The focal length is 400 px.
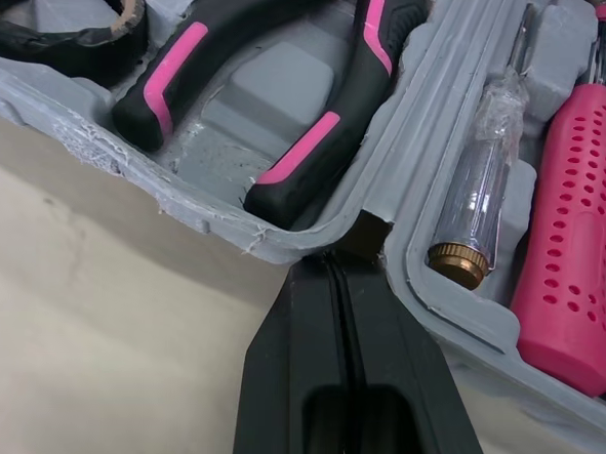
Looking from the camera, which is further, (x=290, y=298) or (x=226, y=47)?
(x=226, y=47)

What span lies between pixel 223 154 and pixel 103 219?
0.115 feet

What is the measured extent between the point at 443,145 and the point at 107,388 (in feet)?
0.318

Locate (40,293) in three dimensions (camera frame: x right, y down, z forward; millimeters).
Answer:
(-62, 16, 94)

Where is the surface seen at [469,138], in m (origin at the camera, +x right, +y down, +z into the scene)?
(0.043, -0.023, 0.105)

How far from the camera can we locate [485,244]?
9.0 centimetres

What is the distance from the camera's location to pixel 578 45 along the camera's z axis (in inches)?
5.44

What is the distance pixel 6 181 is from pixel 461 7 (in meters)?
0.141

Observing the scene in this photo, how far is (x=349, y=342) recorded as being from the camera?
6.3 cm

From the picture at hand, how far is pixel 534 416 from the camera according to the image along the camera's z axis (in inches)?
3.61

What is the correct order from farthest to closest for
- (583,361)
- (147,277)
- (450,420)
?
(147,277) → (583,361) → (450,420)

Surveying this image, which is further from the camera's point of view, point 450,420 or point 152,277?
point 152,277

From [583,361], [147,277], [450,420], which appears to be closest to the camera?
[450,420]

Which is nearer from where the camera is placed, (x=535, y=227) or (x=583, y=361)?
(x=583, y=361)

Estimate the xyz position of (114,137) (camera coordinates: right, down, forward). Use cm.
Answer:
(-3.8, -1.8, 7.9)

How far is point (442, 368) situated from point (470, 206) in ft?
0.149

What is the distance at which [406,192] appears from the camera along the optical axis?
3.50 inches

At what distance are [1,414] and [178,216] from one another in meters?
0.056

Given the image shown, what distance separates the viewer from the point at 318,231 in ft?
0.265

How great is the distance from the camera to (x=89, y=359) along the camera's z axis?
9.0 cm

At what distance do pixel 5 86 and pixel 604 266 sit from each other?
0.443ft

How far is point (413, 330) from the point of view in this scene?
0.065 m

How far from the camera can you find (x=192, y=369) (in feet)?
0.306
